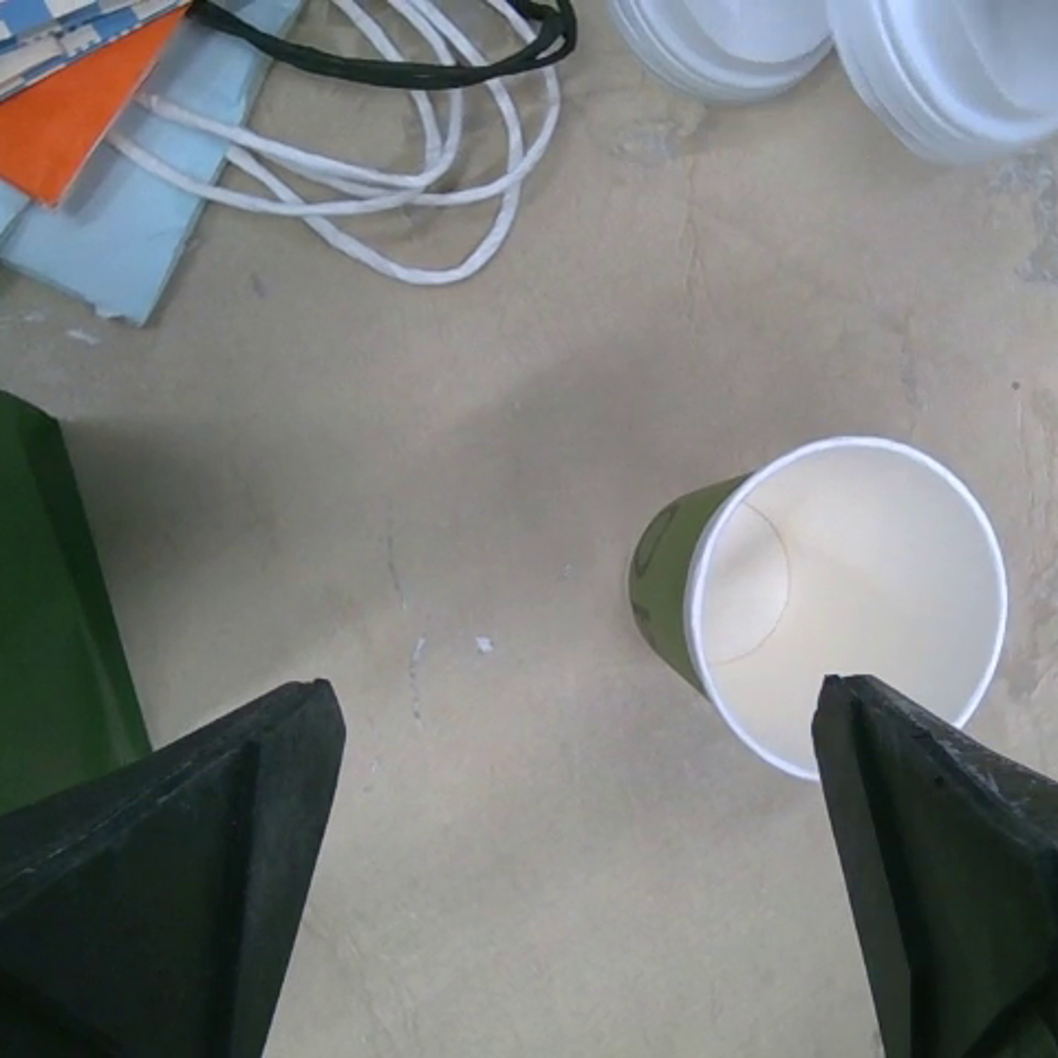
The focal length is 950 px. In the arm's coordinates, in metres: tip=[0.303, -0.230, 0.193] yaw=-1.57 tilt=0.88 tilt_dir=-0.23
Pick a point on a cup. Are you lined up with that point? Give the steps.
Cup: at (821, 567)
Spot straight below the gripper: (464, 620)
Gap right in the picture ~ 0.120 m
Gap up in the picture ~ 0.018 m
Picture right, in the arm's axes = (cos(yaw), sin(yaw)) = (cos(-1.57), sin(-1.57)) = (0.001, -1.000)
Picture up, in the arm's axes = (-sin(yaw), cos(yaw)) = (1.000, 0.001)
Move = gap right * picture right + gap up * picture up = 0.120 * (0.001, -1.000) + 0.018 * (1.000, 0.001) = (0.018, -0.120) m
Target = tip + move = (0.303, -0.230) + (0.018, -0.120) = (0.321, -0.350) m
Distance to move = sqrt(0.018**2 + (-0.120)**2) = 0.121 m
Lined up (within 0.02 m)? 0.121 >= 0.02, so no
